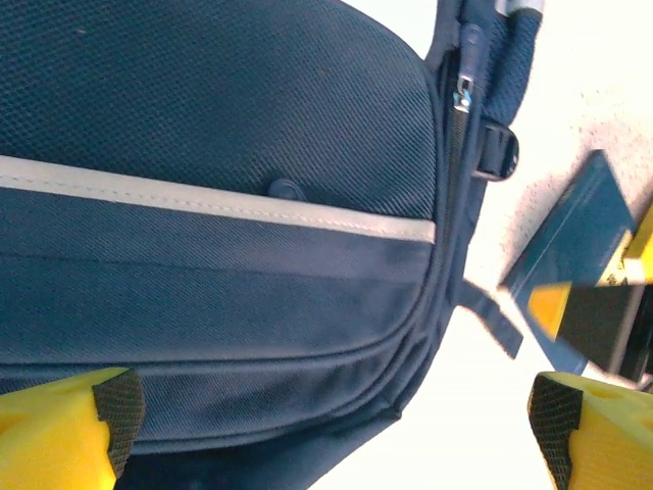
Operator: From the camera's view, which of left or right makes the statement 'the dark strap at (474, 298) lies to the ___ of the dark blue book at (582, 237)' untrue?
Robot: Right.
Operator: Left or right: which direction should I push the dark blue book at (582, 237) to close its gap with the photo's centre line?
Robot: Left.
